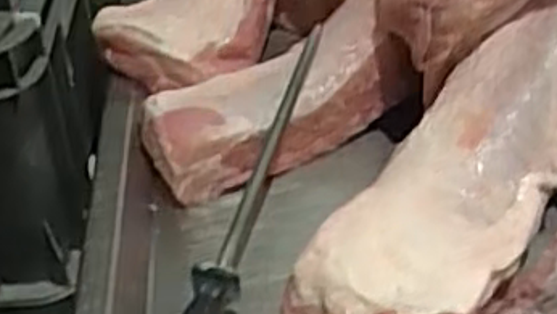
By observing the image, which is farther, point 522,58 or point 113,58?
point 113,58

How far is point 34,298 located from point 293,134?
266 mm

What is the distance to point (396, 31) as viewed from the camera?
2.951ft

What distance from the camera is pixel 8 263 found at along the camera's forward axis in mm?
844

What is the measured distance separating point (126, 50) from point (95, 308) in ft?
1.004

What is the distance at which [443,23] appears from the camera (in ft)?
2.788

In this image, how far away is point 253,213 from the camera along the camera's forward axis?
81.6cm

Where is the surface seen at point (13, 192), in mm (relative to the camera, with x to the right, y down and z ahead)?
(-237, 32, 897)

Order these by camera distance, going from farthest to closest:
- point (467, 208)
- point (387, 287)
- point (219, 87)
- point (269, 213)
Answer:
point (219, 87)
point (269, 213)
point (467, 208)
point (387, 287)

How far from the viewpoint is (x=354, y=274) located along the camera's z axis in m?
0.703

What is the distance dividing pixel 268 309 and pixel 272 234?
8.4 centimetres

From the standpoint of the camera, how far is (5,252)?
2.751 ft

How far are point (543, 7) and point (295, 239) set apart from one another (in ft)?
0.903

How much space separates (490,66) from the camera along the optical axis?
0.819 metres

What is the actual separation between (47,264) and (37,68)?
17.8cm

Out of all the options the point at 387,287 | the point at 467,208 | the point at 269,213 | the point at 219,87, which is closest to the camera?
the point at 387,287

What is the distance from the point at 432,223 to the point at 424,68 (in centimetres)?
18.7

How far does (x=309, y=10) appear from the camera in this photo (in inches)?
44.37

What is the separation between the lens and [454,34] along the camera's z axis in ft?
2.730

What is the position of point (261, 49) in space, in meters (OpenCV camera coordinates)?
(-0.017, -0.109, 1.031)

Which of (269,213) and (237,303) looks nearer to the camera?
(237,303)

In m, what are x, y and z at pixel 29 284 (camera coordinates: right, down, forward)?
(-0.213, 0.109, 0.858)

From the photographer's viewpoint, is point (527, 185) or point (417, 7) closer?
point (527, 185)
